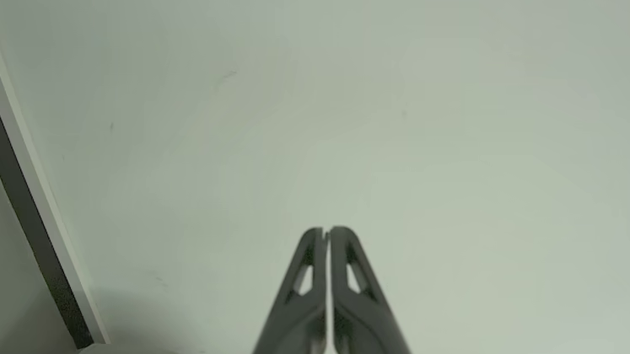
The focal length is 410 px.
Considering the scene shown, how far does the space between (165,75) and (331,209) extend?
0.305m

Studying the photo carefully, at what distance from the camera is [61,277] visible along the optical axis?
0.716m

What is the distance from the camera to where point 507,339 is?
0.770 meters

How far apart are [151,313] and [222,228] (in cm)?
25.8

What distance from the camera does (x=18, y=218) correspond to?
0.660 m

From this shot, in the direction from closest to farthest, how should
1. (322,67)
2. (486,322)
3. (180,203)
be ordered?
1. (322,67)
2. (180,203)
3. (486,322)

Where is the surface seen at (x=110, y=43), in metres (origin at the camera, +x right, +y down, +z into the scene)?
(-0.261, -0.171, 0.535)

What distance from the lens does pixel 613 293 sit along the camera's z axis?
0.705m

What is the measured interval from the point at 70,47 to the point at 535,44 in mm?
597

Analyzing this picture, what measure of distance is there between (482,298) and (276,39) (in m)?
0.563

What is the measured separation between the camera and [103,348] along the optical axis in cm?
65.8

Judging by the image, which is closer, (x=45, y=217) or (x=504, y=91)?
(x=504, y=91)

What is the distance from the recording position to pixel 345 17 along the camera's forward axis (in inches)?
20.30

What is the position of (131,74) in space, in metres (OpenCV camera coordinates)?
(-0.243, -0.135, 0.552)

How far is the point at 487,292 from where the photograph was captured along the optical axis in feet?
2.346

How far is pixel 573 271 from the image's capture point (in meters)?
0.688

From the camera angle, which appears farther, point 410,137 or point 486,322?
point 486,322

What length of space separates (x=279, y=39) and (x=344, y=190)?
0.236 metres

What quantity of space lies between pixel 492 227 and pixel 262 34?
45.5cm

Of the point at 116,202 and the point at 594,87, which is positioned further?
the point at 116,202

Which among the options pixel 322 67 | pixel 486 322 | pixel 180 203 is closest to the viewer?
pixel 322 67

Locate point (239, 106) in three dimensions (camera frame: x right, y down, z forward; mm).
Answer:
(-102, -95, 570)

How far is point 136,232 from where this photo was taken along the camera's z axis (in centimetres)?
67.5
